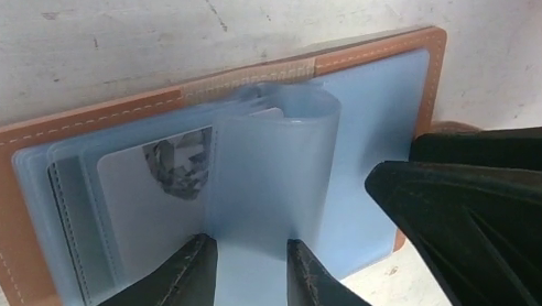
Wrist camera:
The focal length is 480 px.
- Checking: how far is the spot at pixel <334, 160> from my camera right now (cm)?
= 17.1
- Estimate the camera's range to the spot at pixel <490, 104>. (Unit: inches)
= 8.5
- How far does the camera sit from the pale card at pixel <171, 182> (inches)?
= 5.4
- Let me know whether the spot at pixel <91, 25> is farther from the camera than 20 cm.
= No.
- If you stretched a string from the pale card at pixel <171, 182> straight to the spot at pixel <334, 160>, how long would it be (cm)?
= 6.1
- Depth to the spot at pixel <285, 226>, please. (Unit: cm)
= 15.6
